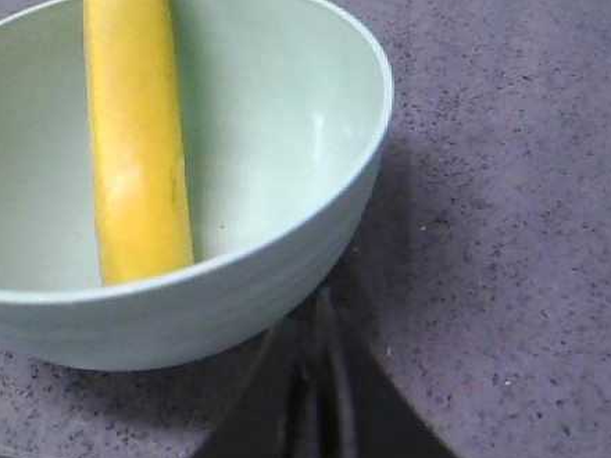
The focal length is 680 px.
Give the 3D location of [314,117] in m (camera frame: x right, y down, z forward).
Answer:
(0.004, -0.054, 0.325)

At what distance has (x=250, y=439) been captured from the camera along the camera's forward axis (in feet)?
0.259

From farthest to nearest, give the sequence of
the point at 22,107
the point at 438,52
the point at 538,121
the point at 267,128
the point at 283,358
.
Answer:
1. the point at 438,52
2. the point at 538,121
3. the point at 267,128
4. the point at 22,107
5. the point at 283,358

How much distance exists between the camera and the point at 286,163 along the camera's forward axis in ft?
1.114

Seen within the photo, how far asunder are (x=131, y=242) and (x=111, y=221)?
0.013 m

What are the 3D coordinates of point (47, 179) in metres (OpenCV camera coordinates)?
(-0.123, -0.024, 0.326)

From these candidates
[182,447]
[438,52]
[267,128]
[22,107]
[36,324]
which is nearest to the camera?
[36,324]

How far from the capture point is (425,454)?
0.075 meters

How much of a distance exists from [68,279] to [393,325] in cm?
14.2

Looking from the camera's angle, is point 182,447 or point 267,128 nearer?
point 182,447

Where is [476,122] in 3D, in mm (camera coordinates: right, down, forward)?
(97, -60, 383)

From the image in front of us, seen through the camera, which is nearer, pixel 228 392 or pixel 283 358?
pixel 283 358

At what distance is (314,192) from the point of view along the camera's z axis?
1.065 feet

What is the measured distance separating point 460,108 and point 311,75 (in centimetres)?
11.6

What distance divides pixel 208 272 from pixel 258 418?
4.39 inches

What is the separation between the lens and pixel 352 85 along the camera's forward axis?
11.45 inches

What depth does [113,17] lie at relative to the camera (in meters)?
0.288

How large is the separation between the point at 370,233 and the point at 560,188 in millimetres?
99

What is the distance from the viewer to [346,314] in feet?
0.976

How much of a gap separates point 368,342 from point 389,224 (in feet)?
0.226

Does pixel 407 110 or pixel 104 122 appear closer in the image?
pixel 104 122

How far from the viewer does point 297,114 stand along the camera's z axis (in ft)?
1.092

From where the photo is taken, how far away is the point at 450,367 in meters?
0.276
